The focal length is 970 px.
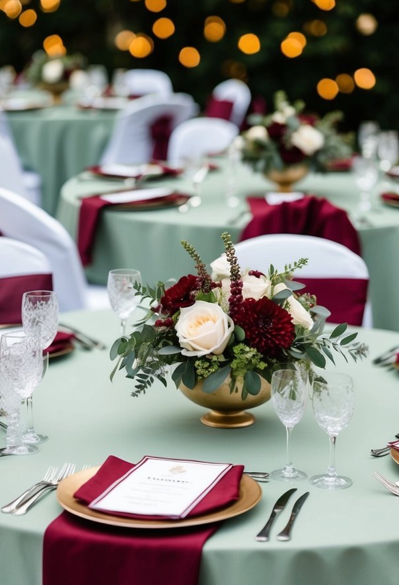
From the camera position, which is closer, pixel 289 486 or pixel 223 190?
pixel 289 486

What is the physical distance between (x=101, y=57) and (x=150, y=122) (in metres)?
4.29

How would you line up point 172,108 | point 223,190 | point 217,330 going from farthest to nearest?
point 172,108, point 223,190, point 217,330

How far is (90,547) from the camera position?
1464mm

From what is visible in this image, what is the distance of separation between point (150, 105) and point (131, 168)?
204 centimetres

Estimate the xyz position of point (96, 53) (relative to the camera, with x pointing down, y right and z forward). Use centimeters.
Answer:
(-265, -114, 1091)

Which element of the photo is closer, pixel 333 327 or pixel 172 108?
pixel 333 327

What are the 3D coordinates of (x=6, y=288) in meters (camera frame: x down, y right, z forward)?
(-0.01, -0.54, 2.72)

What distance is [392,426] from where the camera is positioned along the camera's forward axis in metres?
1.95

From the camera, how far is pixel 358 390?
2.16 m

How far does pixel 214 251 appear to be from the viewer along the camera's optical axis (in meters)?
3.77

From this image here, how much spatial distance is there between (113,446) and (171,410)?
0.24 meters

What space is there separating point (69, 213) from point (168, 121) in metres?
2.82

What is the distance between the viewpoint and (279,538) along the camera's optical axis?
1456 millimetres

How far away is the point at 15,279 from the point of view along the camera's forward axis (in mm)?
2733

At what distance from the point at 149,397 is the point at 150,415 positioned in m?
0.13

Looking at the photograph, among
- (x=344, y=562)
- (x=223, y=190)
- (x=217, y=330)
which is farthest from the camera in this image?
(x=223, y=190)

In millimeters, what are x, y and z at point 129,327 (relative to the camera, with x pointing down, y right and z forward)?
(93, -184, 2577)

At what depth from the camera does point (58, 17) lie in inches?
421

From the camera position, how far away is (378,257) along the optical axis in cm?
382

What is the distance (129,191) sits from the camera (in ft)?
14.1

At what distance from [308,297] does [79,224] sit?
7.70 ft
